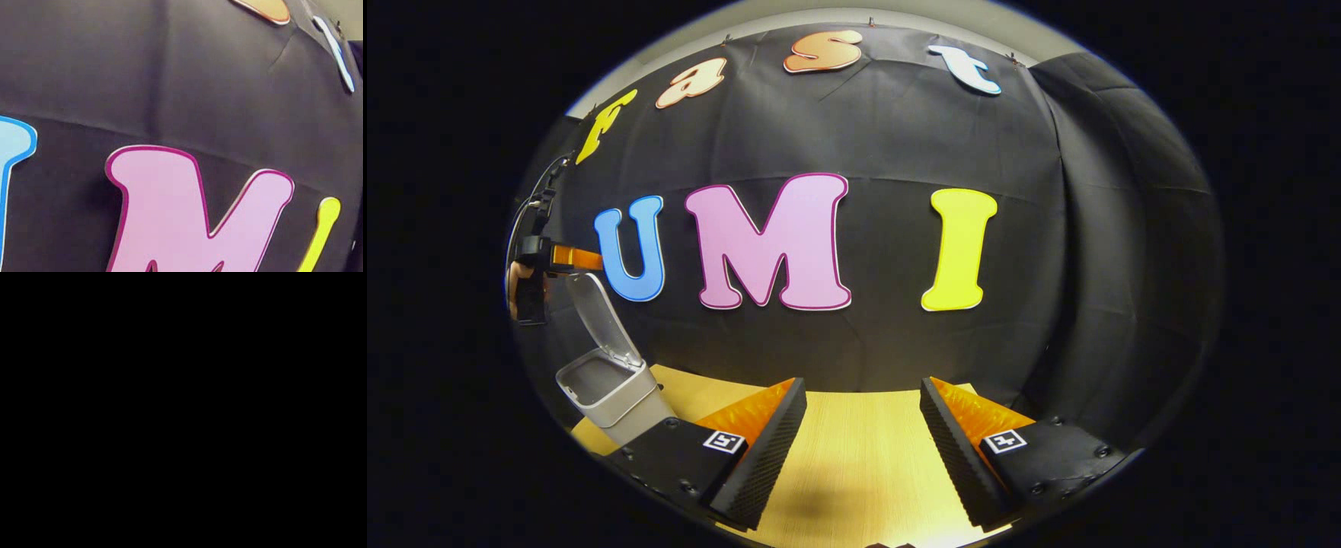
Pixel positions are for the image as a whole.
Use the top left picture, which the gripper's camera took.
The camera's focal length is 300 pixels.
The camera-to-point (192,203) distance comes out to 39.4 cm.
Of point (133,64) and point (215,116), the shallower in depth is point (133,64).
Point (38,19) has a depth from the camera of 29.5 cm.
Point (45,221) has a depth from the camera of 29.1 cm.
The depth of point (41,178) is 28.9 cm.
